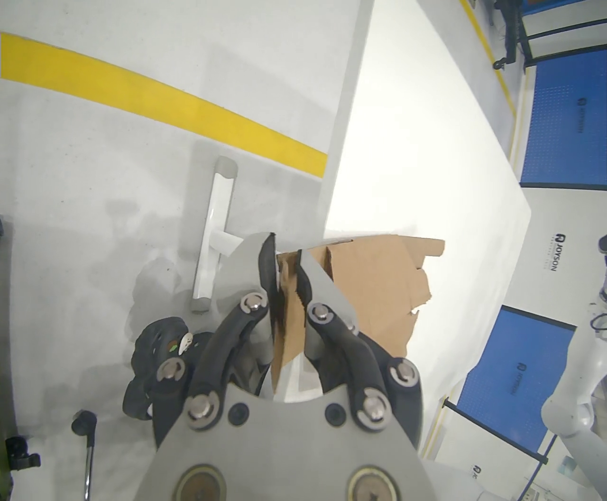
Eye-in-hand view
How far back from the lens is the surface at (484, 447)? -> approx. 2472 mm
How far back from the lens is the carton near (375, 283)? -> approx. 202 mm
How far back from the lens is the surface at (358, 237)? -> approx. 201 mm
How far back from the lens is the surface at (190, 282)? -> approx. 719 mm
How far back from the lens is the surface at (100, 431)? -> approx. 639 mm
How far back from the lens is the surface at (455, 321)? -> approx. 468 mm
